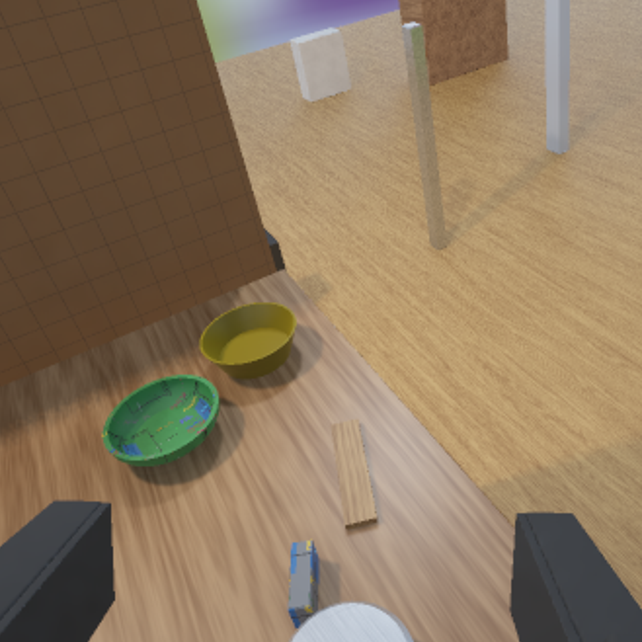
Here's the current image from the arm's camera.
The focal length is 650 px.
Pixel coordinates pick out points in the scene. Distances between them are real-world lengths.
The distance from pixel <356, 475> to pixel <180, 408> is 20.4cm.
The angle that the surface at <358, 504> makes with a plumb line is 90°.
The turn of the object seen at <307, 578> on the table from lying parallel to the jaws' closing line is 86°.
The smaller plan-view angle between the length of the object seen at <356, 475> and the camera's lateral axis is 85°.
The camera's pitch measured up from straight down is 54°.
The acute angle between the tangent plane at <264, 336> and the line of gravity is 87°.
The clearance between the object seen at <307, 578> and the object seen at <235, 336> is 20.7cm.
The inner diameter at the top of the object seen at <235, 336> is 9.7cm.
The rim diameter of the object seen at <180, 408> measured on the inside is 9.7cm.
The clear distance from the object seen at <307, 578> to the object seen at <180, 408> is 14.5cm.
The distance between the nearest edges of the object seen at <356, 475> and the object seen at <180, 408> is 10.4cm.
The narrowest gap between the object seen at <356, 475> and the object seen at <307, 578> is 2.9cm.
